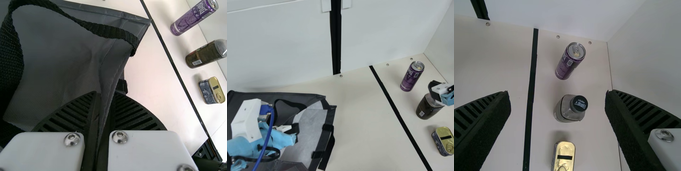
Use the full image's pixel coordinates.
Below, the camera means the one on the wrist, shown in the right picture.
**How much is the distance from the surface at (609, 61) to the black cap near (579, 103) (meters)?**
0.352

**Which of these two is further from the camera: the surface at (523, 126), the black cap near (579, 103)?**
surface at (523, 126)

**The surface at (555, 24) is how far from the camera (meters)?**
0.527

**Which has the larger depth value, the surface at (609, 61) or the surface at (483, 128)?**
surface at (609, 61)

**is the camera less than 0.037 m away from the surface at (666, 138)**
No.

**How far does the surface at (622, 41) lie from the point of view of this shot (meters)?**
0.532

